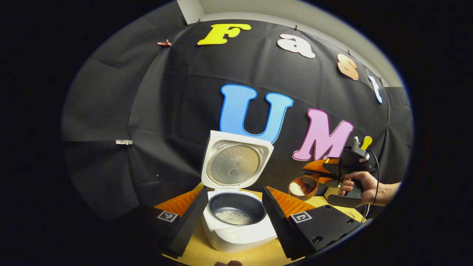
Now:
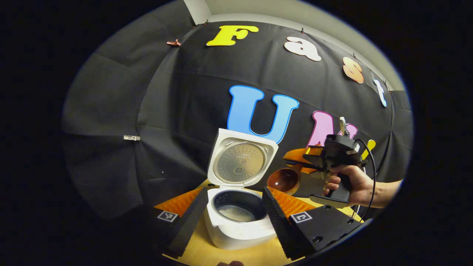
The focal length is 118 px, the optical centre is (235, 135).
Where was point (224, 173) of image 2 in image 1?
[218, 176]
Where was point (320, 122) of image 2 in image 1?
[316, 119]
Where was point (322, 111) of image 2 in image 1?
[317, 108]
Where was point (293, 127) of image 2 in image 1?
[288, 126]
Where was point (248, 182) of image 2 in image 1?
[244, 184]
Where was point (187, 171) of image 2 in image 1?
[181, 173]
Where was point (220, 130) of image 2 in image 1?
[212, 132]
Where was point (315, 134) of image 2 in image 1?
[311, 132]
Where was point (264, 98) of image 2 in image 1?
[256, 97]
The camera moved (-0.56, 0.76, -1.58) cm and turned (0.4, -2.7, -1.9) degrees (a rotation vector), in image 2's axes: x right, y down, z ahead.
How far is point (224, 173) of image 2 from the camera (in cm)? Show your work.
In image 1: (218, 176)
Lens distortion: too large to triangulate
Depth by eye ≈ 42.5 cm
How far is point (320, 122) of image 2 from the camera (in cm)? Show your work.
In image 1: (316, 119)
Lens distortion: too large to triangulate
Depth by eye ≈ 48.3 cm
